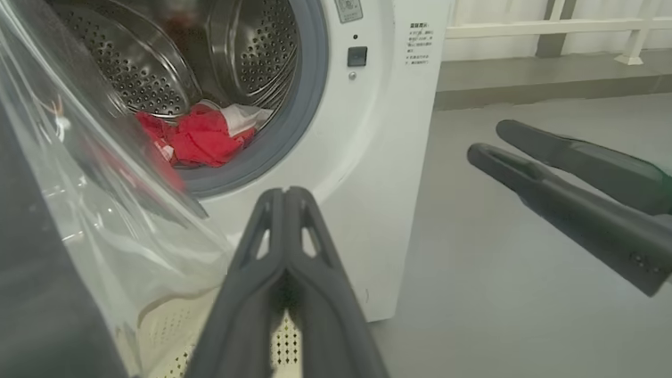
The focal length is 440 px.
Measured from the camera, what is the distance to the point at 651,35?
1.799 metres

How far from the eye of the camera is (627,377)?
2.372 feet

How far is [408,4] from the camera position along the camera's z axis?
1.456 ft

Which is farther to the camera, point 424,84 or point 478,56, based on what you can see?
point 478,56

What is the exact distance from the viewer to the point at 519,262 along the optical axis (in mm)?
921

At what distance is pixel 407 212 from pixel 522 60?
1415mm

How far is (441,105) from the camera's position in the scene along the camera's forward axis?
4.900 ft

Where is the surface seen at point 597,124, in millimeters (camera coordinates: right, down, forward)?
(844, -211, 1478)

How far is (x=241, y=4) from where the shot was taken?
734mm

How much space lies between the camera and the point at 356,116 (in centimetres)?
52.1

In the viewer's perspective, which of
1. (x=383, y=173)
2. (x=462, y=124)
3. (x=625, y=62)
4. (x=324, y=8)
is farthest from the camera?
(x=625, y=62)

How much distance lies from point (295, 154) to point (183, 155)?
0.145 meters

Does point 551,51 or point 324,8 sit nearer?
point 324,8

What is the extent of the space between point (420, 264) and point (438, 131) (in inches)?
22.85

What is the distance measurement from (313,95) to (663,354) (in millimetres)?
720

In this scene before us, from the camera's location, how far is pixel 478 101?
5.056ft

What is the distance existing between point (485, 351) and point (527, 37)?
144.4 cm

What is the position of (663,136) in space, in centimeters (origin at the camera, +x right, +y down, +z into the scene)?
(100.9, -16.3, 141.9)

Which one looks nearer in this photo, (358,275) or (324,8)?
(324,8)

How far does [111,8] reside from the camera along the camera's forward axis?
688 mm

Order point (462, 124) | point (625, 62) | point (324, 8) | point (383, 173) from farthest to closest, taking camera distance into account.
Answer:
1. point (625, 62)
2. point (462, 124)
3. point (383, 173)
4. point (324, 8)

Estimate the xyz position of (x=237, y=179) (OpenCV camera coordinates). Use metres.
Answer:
(-0.120, -0.011, 0.523)

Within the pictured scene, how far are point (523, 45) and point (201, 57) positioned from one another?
147.1 cm
